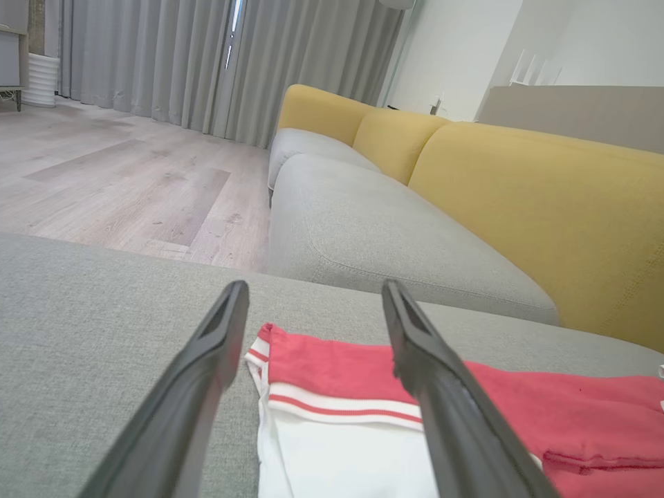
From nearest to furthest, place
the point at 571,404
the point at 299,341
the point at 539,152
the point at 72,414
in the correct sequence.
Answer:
1. the point at 72,414
2. the point at 299,341
3. the point at 571,404
4. the point at 539,152

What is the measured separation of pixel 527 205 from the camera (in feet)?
3.013

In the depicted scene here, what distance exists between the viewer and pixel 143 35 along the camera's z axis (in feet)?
9.658

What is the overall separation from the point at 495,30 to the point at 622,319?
171.5cm

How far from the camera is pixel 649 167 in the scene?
26.98 inches

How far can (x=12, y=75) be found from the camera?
6.449ft

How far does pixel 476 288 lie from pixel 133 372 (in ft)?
1.906

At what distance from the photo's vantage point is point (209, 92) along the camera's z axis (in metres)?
3.226

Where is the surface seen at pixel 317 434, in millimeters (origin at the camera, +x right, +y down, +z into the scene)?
(-8, 100, 177)

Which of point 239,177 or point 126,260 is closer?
point 126,260

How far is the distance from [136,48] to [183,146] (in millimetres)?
1321

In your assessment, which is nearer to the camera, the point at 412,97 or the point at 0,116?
the point at 0,116

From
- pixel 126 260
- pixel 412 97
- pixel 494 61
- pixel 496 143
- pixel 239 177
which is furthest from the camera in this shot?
pixel 412 97

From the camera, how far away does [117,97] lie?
3.093 m

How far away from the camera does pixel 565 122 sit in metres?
1.274

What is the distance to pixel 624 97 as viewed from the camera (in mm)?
1070

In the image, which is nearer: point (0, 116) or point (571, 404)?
point (571, 404)

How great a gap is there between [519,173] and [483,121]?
922 millimetres

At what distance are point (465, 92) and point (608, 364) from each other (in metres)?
1.892

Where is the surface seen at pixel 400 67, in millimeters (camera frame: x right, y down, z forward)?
(603, -1622, 3101)

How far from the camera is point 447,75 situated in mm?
2192

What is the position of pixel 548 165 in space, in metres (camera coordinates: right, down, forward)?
(0.552, -0.213, 0.895)

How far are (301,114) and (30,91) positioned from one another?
77.80 inches
